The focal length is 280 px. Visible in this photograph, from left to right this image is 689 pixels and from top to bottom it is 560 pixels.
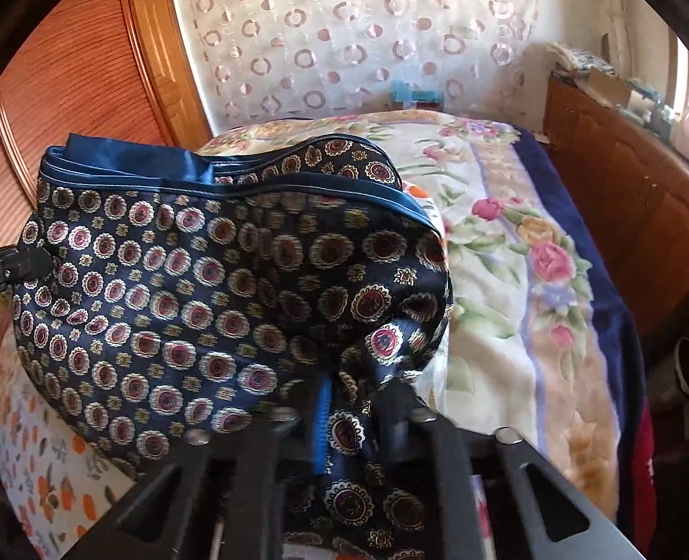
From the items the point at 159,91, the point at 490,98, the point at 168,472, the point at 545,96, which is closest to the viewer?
the point at 168,472

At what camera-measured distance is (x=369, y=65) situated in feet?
4.627

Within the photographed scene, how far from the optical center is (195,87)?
1.579m

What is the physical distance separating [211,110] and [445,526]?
7.973 feet

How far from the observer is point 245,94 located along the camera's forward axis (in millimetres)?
1653

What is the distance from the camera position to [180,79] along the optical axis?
4.619ft

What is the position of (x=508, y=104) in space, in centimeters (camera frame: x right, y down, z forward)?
(103.0, -112.9, 134.5)

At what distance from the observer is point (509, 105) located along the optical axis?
1.344 metres

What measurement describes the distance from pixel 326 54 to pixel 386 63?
0.382m

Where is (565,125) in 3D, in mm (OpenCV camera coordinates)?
(1102, -795, 956)

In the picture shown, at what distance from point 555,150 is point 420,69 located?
3.023 feet

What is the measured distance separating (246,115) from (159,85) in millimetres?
948

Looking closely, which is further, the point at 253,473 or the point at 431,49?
the point at 431,49

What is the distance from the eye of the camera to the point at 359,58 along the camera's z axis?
4.533 feet

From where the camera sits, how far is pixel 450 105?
1478mm

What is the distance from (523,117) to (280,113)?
166.2 cm

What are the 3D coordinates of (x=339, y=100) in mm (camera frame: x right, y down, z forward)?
(-42, -1194, 1633)

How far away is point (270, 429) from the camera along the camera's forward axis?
67 mm

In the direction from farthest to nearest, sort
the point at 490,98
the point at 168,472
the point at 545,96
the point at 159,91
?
the point at 490,98
the point at 545,96
the point at 159,91
the point at 168,472

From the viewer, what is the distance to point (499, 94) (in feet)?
4.312

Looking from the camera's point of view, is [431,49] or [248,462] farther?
[431,49]

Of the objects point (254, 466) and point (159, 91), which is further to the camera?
point (159, 91)

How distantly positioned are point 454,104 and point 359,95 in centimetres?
61.5
